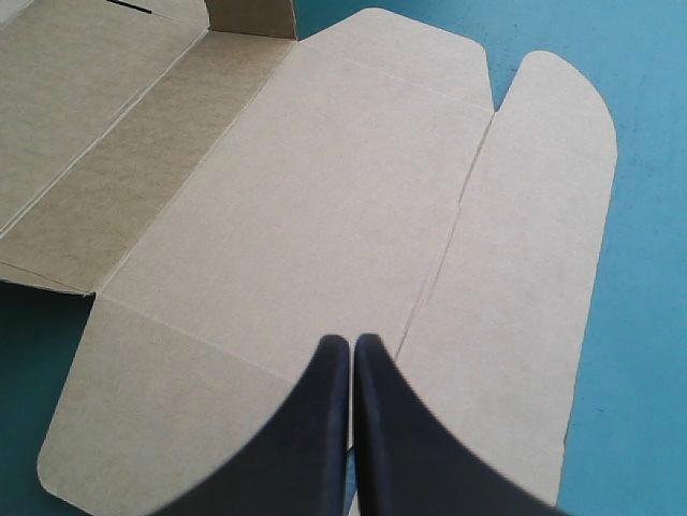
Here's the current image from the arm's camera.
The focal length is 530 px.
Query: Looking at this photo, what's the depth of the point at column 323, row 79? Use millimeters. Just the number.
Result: 468
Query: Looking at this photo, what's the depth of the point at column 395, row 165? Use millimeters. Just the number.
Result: 412
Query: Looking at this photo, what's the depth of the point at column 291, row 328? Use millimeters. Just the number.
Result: 327
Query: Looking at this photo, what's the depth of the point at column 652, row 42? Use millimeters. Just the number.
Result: 519
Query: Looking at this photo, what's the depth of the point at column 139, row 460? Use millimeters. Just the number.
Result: 279
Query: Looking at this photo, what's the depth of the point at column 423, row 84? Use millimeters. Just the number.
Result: 469
